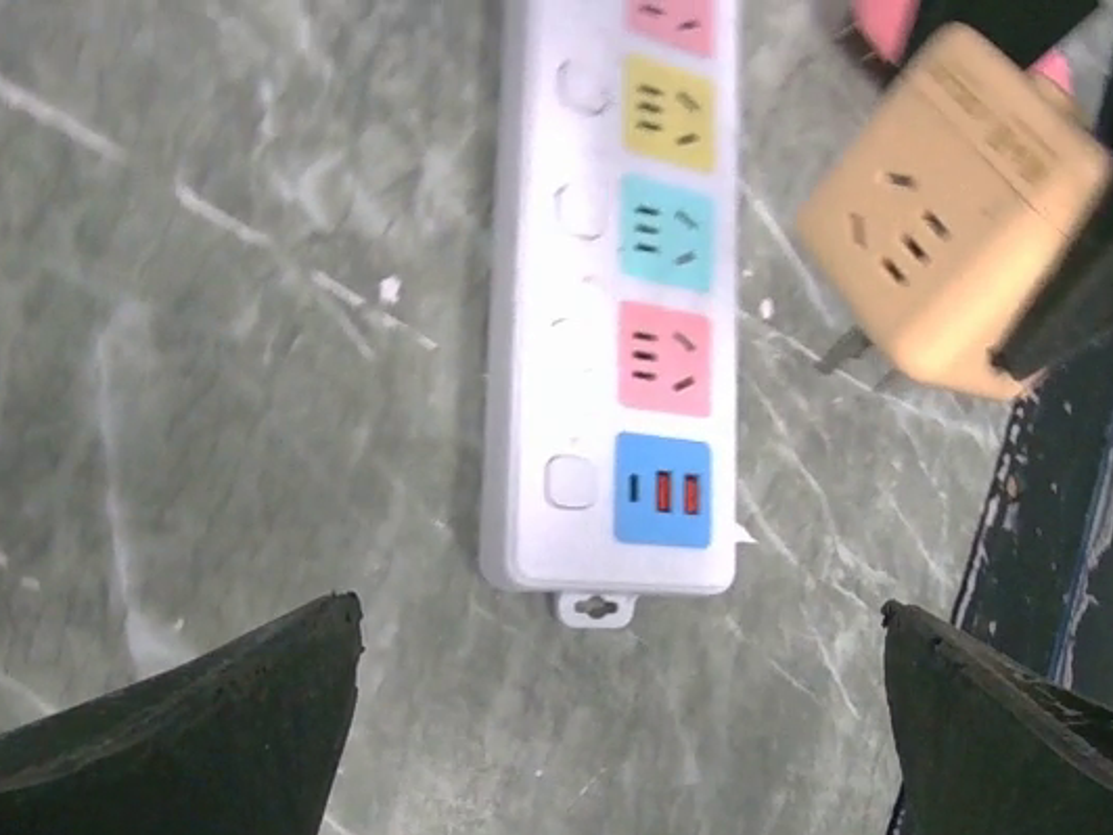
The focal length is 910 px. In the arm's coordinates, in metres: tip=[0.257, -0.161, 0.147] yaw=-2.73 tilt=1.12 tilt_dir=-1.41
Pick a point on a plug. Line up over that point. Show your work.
Plug: pixel (938, 220)
Where the gripper would land: (423, 631)
Offset right in the picture: about 0.066 m
Offset up in the picture: about 0.082 m
Picture right, in the arm's axes = (cos(yaw), sin(yaw)) = (cos(-2.73), sin(-2.73)) = (-0.916, -0.400)
Picture up, in the arm's axes = (-sin(yaw), cos(yaw)) = (0.400, -0.916)
Move = offset right * picture right + offset up * picture up = 0.066 * (-0.916, -0.400) + 0.082 * (0.400, -0.916) = (-0.028, -0.102) m
Goal = tip + move = (0.257, -0.161) + (-0.028, -0.102) = (0.229, -0.263) m
Distance to move = sqrt((-0.028)^2 + (-0.102)^2) = 0.106 m
Lined up before the move (within 0.02 m)? 0.106 >= 0.02, so no
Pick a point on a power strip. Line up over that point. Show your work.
Power strip: pixel (611, 350)
Where the gripper would land: (423, 631)
Offset right in the picture: about 0.046 m
Offset up in the picture: about 0.087 m
Picture right, in the arm's axes = (cos(yaw), sin(yaw)) = (cos(-2.73), sin(-2.73)) = (-0.916, -0.400)
Picture up, in the arm's axes = (-sin(yaw), cos(yaw)) = (0.400, -0.916)
Move = offset right * picture right + offset up * picture up = 0.046 * (-0.916, -0.400) + 0.087 * (0.400, -0.916) = (-0.007, -0.098) m
Goal = tip + move = (0.257, -0.161) + (-0.007, -0.098) = (0.250, -0.259) m
Distance to move = sqrt((-0.007)^2 + (-0.098)^2) = 0.098 m
Lined up before the move (within 0.02 m)? 0.098 >= 0.02, so no
